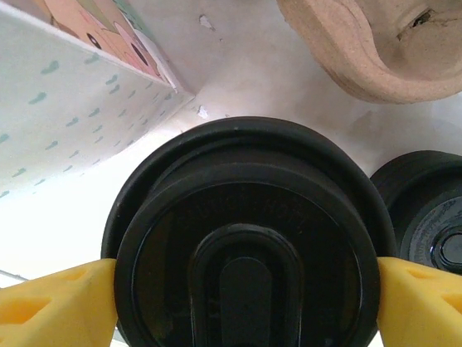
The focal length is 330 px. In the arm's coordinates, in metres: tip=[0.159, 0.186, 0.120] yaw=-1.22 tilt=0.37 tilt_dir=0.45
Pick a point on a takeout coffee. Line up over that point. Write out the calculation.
Takeout coffee: pixel (249, 239)
Where the gripper would land: (247, 274)
Error right in the picture ~ 0.001 m
Error up in the picture ~ 0.015 m
Picture right, in the arm's axes = (cos(yaw), sin(yaw)) = (cos(-1.22), sin(-1.22)) = (0.344, -0.939)
Picture up, in the arm's axes = (-sin(yaw), cos(yaw)) = (0.939, 0.344)
Move = error right * picture right + error up * picture up = 0.001 * (0.344, -0.939) + 0.015 * (0.939, 0.344) = (0.014, 0.004) m
Goal = tip + move = (0.159, 0.186) + (0.014, 0.004) = (0.173, 0.190) m
Distance to move = sqrt(0.014**2 + 0.004**2) = 0.015 m
Lined up to begin with (within 0.02 m)? 0.015 < 0.02, so yes
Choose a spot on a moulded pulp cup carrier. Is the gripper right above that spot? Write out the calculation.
Moulded pulp cup carrier: pixel (386, 23)
Where the gripper would land: (247, 274)
Error right in the picture ~ 0.065 m
Error up in the picture ~ 0.091 m
Picture right, in the arm's axes = (cos(yaw), sin(yaw)) = (cos(-1.22), sin(-1.22)) = (0.344, -0.939)
Picture up, in the arm's axes = (-sin(yaw), cos(yaw)) = (0.939, 0.344)
Move = error right * picture right + error up * picture up = 0.065 * (0.344, -0.939) + 0.091 * (0.939, 0.344) = (0.108, -0.030) m
Goal = tip + move = (0.159, 0.186) + (0.108, -0.030) = (0.267, 0.156) m
Distance to move = sqrt(0.108**2 + (-0.030)**2) = 0.112 m
Lined up (within 0.02 m)? 0.112 >= 0.02, so no
